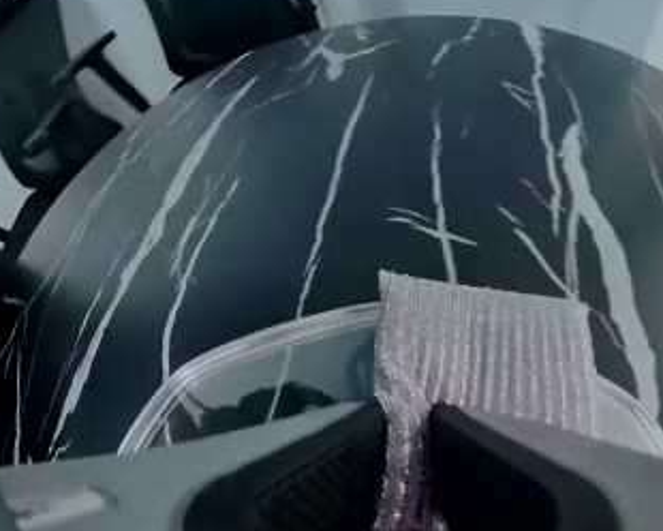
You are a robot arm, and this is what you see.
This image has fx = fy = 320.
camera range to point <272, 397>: 161mm.
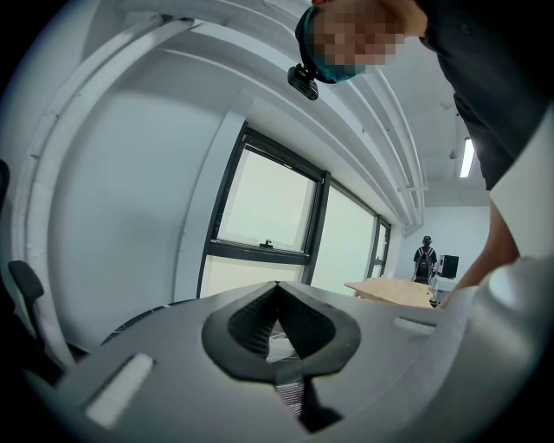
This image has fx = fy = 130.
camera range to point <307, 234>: 1207mm.
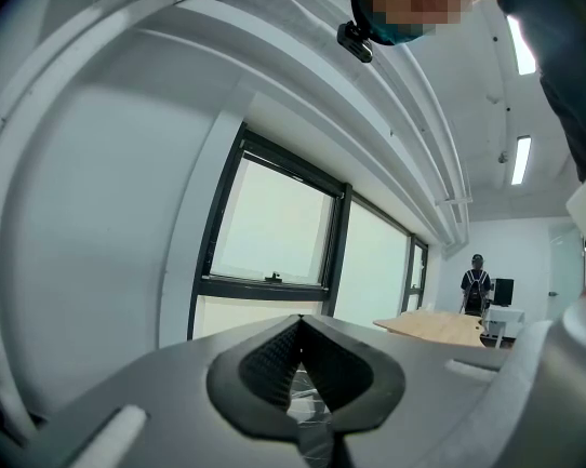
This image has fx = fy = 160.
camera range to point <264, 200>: 988mm.
